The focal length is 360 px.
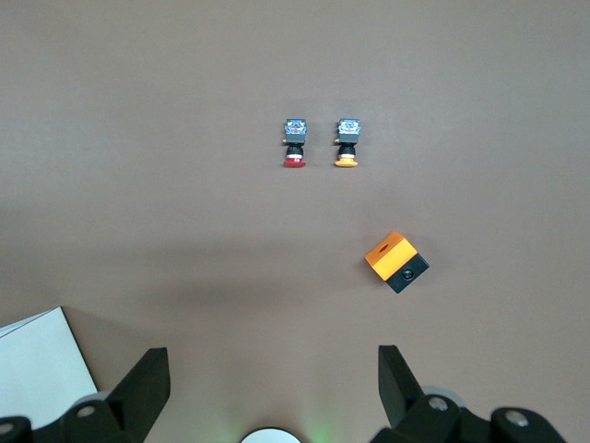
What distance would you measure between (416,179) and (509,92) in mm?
215

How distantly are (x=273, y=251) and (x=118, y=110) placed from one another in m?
0.37

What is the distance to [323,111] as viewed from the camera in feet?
2.04

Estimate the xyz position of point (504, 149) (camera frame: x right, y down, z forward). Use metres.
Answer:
(0.366, -0.129, 0.624)

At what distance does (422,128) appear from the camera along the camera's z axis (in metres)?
0.62

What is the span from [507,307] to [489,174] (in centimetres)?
25.2

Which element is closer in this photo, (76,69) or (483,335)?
(76,69)

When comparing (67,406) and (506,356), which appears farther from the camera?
(506,356)

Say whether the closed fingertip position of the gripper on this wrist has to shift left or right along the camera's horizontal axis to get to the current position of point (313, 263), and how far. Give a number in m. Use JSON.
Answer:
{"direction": "right", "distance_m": 0.042}

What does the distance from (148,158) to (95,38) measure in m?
0.22

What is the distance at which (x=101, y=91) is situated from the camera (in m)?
0.63

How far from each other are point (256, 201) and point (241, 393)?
380 mm

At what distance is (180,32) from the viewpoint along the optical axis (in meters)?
0.61

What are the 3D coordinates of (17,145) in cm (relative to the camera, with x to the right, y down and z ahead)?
(-51.0, -14.1, 64.3)

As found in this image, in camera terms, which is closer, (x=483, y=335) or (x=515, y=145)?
(x=515, y=145)

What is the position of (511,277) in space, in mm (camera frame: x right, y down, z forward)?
(396, 101, 655)

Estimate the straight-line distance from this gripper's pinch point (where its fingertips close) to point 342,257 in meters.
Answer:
0.50

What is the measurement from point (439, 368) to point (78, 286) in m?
0.71

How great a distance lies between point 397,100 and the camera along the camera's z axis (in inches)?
24.28

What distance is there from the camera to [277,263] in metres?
0.66

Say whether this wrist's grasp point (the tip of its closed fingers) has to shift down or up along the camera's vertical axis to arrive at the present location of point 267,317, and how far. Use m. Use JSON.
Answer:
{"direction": "down", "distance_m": 0.120}

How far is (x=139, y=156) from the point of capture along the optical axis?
64.1 cm

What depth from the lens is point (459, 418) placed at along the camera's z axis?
0.10m

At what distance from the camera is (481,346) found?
67.5 cm

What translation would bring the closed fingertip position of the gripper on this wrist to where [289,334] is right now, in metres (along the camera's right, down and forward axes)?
(-0.005, 0.153, 0.516)
